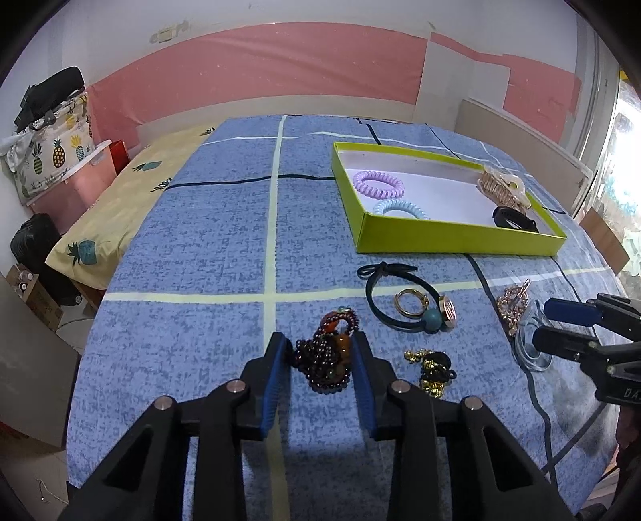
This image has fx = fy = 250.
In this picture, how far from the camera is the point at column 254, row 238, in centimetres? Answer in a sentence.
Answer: Seen from the camera, the point at column 254, row 238 lies at a depth of 18.4 cm.
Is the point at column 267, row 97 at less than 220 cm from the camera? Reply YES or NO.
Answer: YES
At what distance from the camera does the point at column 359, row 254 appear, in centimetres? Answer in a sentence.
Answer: The point at column 359, row 254 has a depth from the camera of 17.6 cm.
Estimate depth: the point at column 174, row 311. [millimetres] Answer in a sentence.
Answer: Seen from the camera, the point at column 174, row 311 lies at a depth of 135 mm.
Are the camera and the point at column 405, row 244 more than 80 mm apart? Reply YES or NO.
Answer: YES
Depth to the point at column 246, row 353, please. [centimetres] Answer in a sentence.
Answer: The distance from the camera to the point at column 246, row 353 is 12.3 cm.
